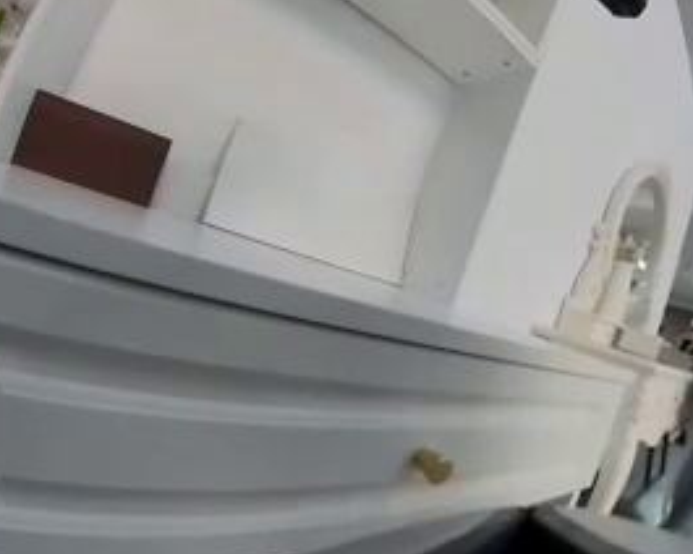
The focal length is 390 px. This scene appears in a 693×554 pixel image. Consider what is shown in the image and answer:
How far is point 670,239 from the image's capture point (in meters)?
1.430

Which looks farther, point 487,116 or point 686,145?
point 686,145

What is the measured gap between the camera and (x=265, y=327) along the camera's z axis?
0.628 feet

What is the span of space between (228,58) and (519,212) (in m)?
0.780

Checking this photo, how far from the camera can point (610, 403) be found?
35.9cm

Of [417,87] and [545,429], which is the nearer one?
[545,429]

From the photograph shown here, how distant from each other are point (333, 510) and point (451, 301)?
0.535 metres

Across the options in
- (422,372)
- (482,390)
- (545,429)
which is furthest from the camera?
(545,429)

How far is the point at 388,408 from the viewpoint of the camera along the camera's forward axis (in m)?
0.230

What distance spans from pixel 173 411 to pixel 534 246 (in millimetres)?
1095

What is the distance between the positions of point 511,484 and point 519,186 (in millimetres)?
883

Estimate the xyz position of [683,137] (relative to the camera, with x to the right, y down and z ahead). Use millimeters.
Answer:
(1610, -787, 1433)

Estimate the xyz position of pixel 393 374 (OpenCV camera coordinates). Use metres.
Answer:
(0.025, 0.057, 0.226)

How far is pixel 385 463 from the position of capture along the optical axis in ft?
0.771

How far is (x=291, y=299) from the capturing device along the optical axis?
19.4 cm

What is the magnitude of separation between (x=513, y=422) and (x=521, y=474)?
6.8 centimetres

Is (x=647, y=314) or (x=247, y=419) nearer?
(x=247, y=419)

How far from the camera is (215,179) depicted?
2.354 ft

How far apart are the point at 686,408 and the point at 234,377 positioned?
152.0 cm

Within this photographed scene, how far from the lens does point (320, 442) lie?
214mm

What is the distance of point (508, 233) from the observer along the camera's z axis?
3.298ft

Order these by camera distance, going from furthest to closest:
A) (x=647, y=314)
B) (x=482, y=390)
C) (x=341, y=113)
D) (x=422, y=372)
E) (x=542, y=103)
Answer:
1. (x=647, y=314)
2. (x=542, y=103)
3. (x=341, y=113)
4. (x=482, y=390)
5. (x=422, y=372)

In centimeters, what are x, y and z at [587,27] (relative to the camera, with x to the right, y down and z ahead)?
(68.0, -83.5, 98.4)
